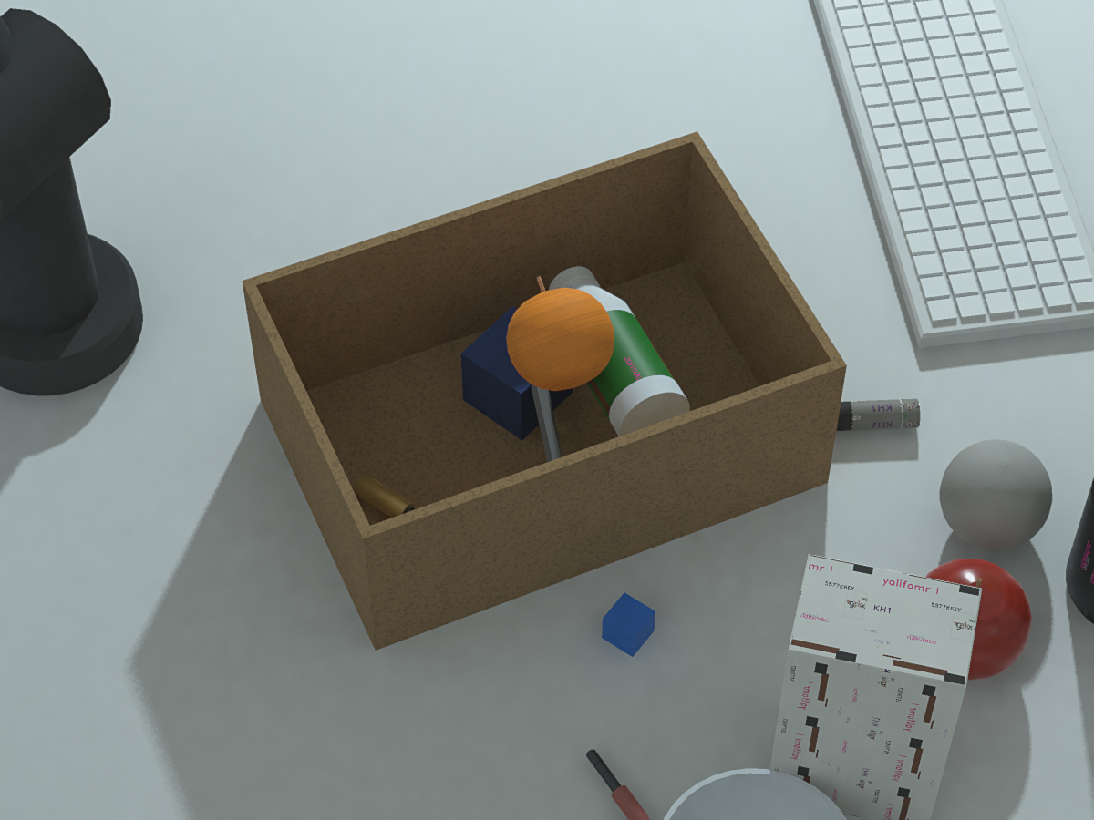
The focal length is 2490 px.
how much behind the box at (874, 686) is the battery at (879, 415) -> ~0.26 m
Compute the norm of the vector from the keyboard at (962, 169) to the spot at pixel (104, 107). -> ~0.58 m
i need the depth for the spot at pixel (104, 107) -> ~1.46 m
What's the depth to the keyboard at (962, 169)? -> ~1.67 m
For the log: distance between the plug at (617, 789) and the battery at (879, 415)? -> ~0.31 m
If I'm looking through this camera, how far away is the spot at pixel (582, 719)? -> ~1.44 m
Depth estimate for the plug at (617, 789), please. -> ~1.40 m
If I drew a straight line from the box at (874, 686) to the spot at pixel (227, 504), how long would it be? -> ~0.45 m
